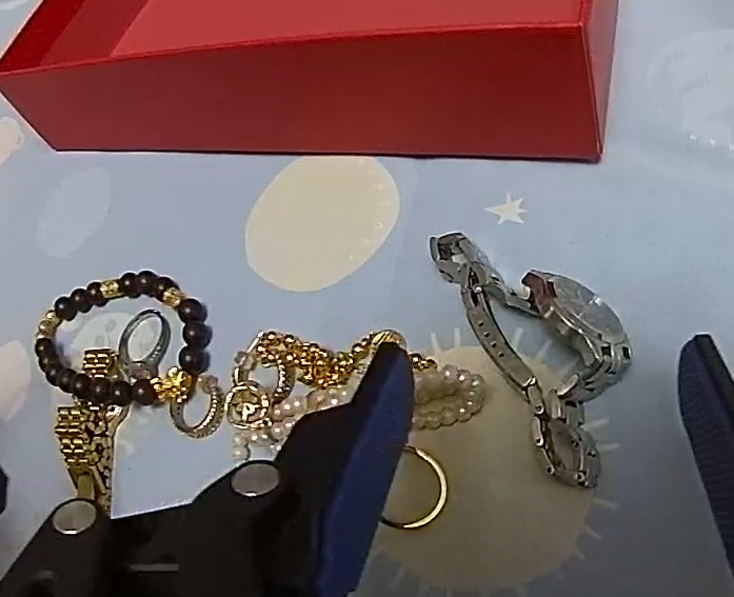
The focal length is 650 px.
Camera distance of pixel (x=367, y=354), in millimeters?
170 mm

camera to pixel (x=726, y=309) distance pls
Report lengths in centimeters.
13.9 cm

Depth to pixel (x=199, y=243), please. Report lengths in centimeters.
20.9 cm

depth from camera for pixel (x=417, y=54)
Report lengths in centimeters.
14.9 cm

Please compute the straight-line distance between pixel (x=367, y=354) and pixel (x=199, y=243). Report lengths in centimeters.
7.4 cm

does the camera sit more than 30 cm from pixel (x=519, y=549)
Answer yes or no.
no

